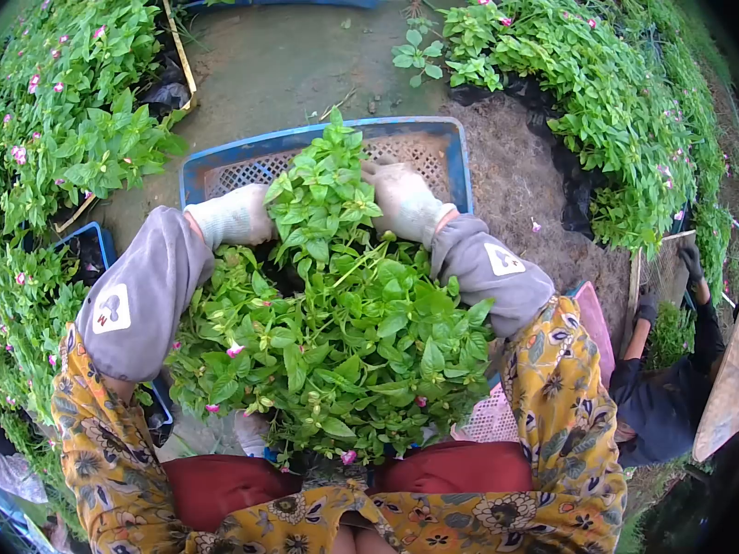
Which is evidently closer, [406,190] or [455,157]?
[406,190]

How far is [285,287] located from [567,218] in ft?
1.776

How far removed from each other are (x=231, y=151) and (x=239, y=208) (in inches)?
6.15

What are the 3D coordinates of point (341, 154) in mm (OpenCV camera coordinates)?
(-28, -126, 272)

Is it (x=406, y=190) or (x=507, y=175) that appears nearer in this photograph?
(x=406, y=190)

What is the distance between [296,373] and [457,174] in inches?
13.17

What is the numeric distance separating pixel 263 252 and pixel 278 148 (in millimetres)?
155

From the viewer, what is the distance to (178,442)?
478 millimetres

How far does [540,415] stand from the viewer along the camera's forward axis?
20.9 centimetres

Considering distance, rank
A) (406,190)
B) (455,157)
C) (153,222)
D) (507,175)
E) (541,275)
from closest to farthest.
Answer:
1. (153,222)
2. (541,275)
3. (406,190)
4. (455,157)
5. (507,175)

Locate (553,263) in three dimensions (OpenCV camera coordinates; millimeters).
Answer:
(388, -25, 505)

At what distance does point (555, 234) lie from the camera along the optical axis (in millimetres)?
493

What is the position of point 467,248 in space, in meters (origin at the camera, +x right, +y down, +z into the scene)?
(0.102, -0.029, 0.282)

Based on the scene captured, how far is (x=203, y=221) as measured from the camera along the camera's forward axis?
23.0 centimetres

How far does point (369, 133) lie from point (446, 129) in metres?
0.111

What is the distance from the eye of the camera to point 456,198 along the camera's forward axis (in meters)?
0.394

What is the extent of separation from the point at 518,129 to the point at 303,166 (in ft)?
1.435

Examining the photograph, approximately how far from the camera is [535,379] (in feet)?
0.687

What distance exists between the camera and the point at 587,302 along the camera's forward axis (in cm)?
51.3

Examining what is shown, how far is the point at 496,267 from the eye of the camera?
0.274 m

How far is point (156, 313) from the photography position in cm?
19.4

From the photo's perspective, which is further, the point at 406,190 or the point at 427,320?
the point at 406,190

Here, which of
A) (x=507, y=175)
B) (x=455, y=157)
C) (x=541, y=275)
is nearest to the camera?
(x=541, y=275)
